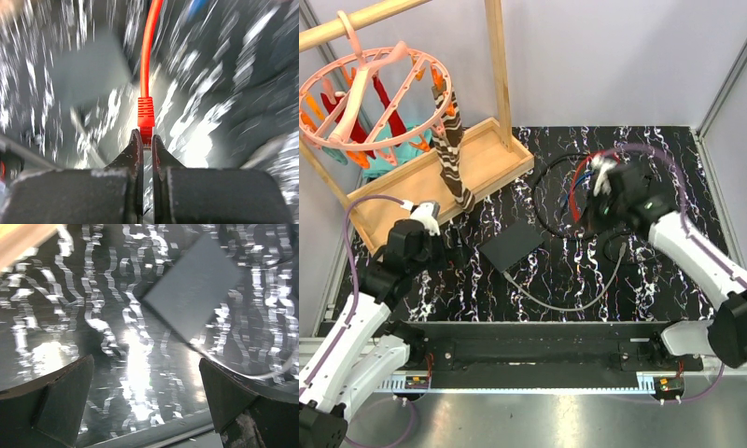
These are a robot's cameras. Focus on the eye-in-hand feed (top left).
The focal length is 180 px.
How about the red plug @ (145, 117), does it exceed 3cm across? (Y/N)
N

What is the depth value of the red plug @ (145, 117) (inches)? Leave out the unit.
5.4

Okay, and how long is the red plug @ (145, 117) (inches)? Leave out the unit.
1.4

